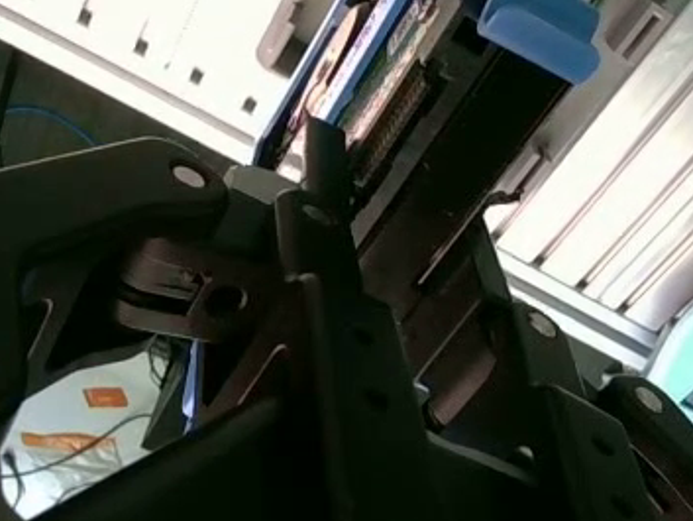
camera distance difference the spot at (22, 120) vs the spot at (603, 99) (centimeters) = 92
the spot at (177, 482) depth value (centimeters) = 7
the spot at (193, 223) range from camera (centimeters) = 11
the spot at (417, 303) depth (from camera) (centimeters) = 14
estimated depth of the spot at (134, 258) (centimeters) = 10
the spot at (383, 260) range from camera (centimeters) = 14
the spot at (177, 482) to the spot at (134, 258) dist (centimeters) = 4
